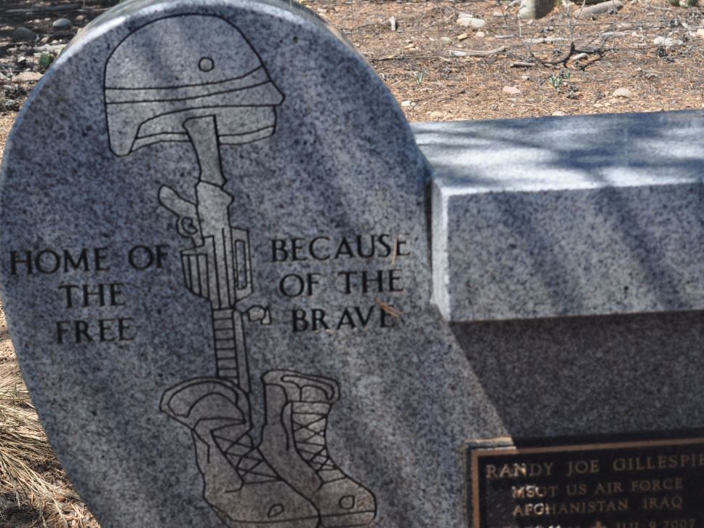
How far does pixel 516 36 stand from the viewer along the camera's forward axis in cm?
757

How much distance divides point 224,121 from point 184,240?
1.22ft

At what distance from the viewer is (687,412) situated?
2.79 metres

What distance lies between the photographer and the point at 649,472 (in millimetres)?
2827

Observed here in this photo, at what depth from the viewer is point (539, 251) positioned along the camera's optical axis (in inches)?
97.0

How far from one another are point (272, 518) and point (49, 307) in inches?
38.0

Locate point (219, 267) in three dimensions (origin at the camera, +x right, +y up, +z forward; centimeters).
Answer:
(-39, -1, 263)

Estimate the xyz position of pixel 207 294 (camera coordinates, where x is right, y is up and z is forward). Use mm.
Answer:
(-432, -92, 2654)

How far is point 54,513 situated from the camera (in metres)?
3.37

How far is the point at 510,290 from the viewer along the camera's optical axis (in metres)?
2.48

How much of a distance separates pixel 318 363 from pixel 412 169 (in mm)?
658

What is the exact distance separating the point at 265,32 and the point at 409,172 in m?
0.57

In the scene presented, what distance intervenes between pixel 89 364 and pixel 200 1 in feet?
3.70

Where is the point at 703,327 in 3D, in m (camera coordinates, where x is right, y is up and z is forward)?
(1.06, -0.19, 2.68)

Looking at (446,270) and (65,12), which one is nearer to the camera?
(446,270)

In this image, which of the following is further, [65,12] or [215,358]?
[65,12]

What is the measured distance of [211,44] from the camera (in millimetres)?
2457

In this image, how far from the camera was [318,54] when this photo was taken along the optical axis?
248cm

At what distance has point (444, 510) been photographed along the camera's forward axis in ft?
9.40

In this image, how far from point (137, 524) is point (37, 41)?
6.52 meters
